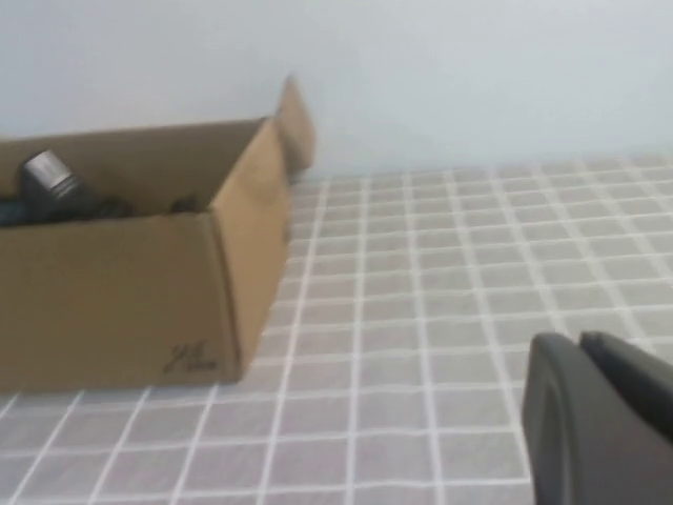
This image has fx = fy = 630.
The estimated depth of pixel (106, 48) from the camera is seventy-three centimetres.
From where the picture was taken, pixel (399, 89) is about seventy-two centimetres away.
Comparing the pale wall near (473, 73) and the box near (116, 294), the more distant object is the pale wall.
From the box near (116, 294) to the pale wall near (473, 73) it is forty-eight centimetres.
Measured from the camera, pixel (42, 331) is forty-three centimetres away.
